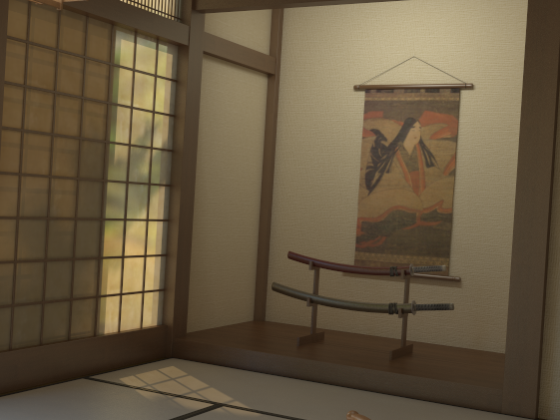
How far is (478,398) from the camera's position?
5.33 meters

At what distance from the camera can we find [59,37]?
16.9 feet

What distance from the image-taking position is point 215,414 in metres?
4.69

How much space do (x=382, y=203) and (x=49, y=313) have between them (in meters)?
2.96

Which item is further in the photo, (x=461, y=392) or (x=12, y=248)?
(x=461, y=392)

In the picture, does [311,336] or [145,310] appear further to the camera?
[311,336]

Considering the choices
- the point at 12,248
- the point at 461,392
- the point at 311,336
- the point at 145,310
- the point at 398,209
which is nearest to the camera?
the point at 12,248

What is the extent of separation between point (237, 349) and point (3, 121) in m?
2.28

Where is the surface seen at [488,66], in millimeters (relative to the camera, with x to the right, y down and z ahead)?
(1558, -1077, 6763)

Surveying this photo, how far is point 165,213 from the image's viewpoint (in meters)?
6.28

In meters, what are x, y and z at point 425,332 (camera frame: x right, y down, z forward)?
(1.12, 0.95, 6.94)

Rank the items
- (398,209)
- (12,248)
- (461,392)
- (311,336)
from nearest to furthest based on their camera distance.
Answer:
(12,248), (461,392), (311,336), (398,209)

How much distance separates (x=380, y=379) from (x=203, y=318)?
1723 millimetres

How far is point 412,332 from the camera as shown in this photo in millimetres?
6985

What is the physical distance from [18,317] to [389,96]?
11.5 ft

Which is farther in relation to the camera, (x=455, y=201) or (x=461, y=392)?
(x=455, y=201)

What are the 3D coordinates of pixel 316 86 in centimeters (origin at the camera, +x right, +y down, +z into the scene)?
(30, -103, 739)

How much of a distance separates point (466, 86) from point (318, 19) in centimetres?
140

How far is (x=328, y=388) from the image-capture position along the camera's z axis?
5.58 m

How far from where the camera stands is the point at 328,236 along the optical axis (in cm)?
731

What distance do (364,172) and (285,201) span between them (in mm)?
746

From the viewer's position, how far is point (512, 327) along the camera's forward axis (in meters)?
5.23

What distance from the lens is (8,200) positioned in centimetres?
487
